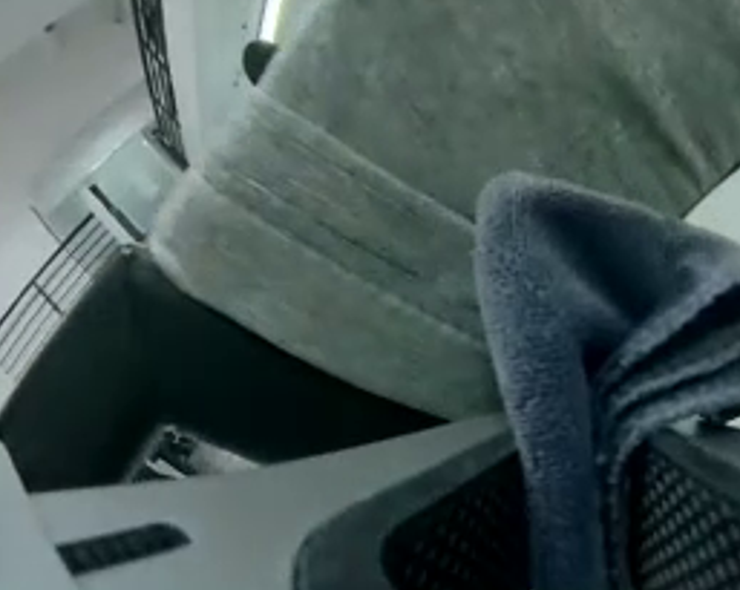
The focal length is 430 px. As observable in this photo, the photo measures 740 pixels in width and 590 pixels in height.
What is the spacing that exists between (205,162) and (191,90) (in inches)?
210.66

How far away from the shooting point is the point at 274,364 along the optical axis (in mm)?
120

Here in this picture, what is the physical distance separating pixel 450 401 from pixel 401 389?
1.3cm

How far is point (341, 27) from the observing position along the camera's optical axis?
4.16 inches

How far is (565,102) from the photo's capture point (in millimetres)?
96

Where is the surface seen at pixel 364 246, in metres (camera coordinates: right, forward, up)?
(-0.002, 0.111, 0.012)

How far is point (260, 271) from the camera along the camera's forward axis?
0.115 meters

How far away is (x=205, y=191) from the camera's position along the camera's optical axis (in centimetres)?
11.4

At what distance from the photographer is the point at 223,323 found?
11.8cm

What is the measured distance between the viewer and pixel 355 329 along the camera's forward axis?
0.115 metres

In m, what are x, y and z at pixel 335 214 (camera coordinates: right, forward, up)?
(-0.009, 0.110, 0.019)

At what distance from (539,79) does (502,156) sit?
2.3 centimetres

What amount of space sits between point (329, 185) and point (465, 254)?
1.46 inches

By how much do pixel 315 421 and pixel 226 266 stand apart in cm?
4.5

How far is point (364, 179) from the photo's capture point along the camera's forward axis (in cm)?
10.6

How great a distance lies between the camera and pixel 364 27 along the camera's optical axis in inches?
4.10

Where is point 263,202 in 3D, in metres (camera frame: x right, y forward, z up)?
(-0.027, 0.112, 0.021)

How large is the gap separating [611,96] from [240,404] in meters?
0.126

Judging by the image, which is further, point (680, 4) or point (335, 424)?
point (335, 424)
